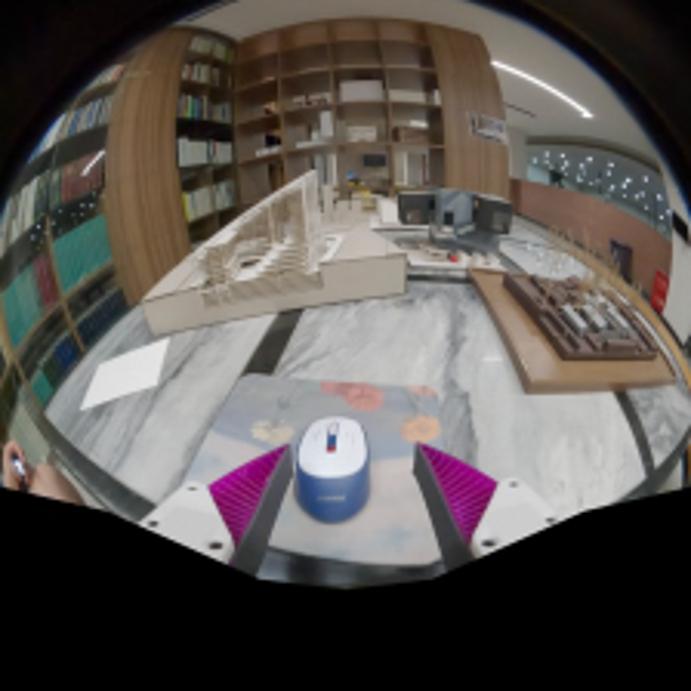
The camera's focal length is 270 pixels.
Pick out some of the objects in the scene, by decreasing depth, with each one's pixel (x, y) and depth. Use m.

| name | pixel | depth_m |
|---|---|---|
| black computer monitor | [414, 208] | 0.698 |
| black computer monitor | [451, 208] | 0.626 |
| black computer monitor | [492, 214] | 0.558 |
| beige architectural model | [279, 245] | 0.493 |
| floral mouse pad | [260, 414] | 0.299 |
| blue and white computer mouse | [334, 461] | 0.206 |

